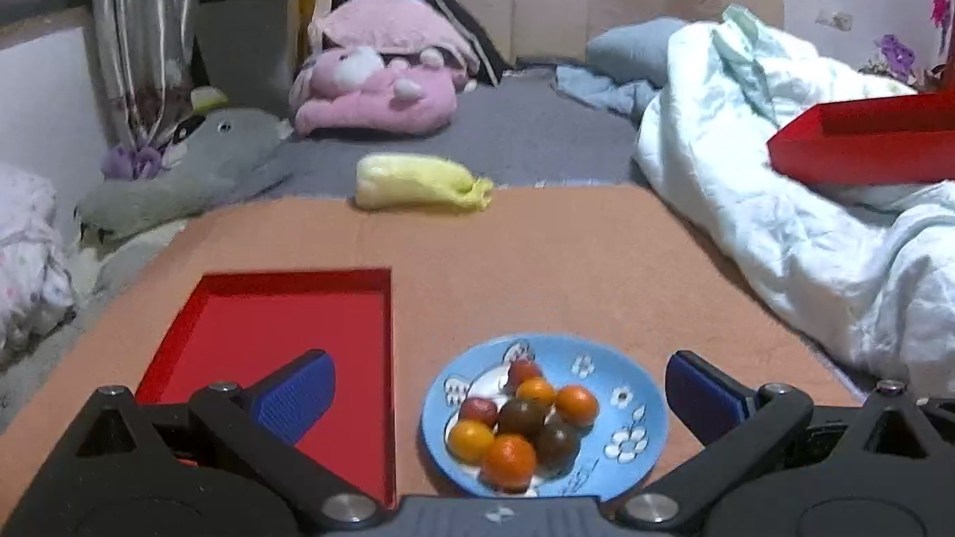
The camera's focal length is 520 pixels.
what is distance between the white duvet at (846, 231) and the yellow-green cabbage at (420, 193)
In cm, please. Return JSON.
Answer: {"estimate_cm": 59.4}
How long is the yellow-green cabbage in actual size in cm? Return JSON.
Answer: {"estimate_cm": 21.5}
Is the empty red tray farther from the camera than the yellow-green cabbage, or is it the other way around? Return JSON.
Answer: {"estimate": "yellow-green cabbage"}
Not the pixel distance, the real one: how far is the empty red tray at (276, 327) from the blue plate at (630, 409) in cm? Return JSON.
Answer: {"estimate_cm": 37.4}
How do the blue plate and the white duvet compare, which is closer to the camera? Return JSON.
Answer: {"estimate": "blue plate"}
